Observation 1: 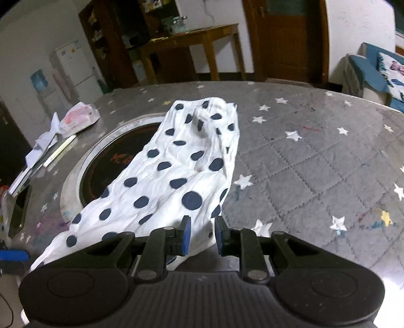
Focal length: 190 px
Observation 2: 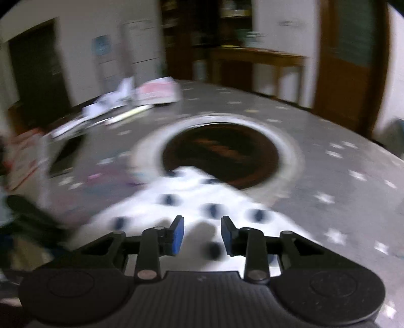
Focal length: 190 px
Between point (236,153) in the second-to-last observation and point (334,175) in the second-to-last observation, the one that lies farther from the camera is point (236,153) in the second-to-last observation.
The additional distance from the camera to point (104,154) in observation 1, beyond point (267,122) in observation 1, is 6.7 centimeters.
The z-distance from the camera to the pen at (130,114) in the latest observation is 52.8 centimeters.
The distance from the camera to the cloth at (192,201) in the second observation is 21.4 centimeters.
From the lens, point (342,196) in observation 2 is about 23.6 centimeters away.
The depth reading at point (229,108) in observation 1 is 32.7 centimeters.
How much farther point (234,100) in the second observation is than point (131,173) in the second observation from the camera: 24.5 centimeters.
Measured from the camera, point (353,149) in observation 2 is 33.4 centimeters away.
